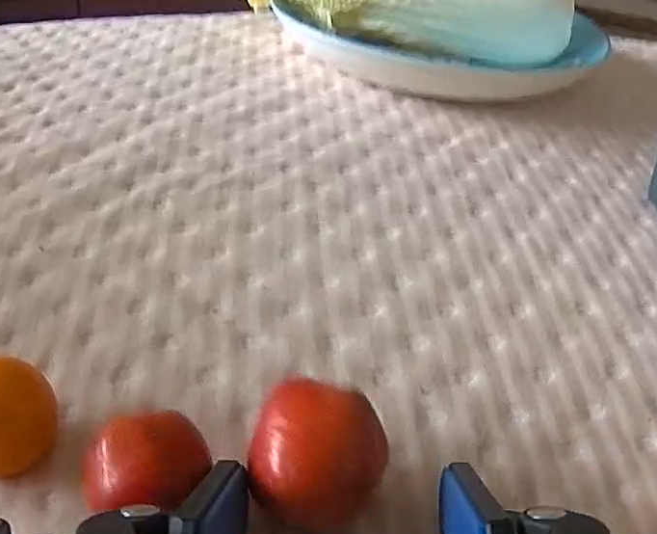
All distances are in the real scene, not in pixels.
need distance the point at (35, 360) to the point at (552, 322)
Write numbers in words. One hundred sixty-four millimetres
How far does the camera sit from the point at (152, 456)? Write numbers in words. One hundred forty-two millimetres
Give the depth of the point at (35, 360) relative to the camera. Write numbers in words. One hundred ninety-nine millimetres
When you look at this picture and think about how far things are from the camera, which would you say is nearer, the point at (149, 409) or the point at (254, 146)? The point at (149, 409)
Depth to the point at (552, 322), please. Write numbers in words. Two hundred thirty millimetres
The point at (497, 384) — depth? Write numbers in words. Two hundred five millimetres
depth from camera for the point at (593, 494)
Write numbers in words. One hundred seventy-four millimetres
